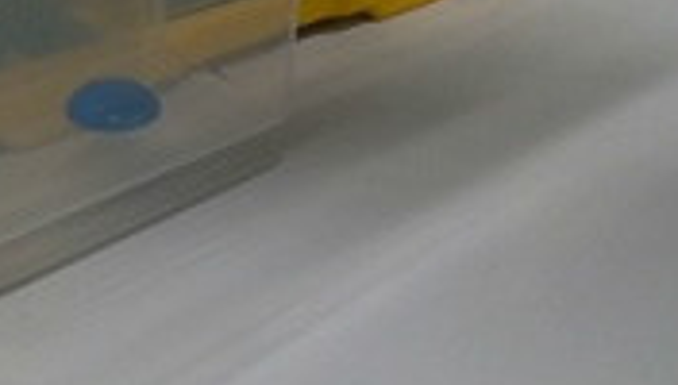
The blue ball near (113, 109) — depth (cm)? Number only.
20.7

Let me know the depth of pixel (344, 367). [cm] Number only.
20.7

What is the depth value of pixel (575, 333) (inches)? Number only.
9.0

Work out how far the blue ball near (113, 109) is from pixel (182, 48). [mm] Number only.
25

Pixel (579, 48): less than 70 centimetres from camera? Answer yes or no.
Yes

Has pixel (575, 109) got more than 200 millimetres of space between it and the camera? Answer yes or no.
Yes

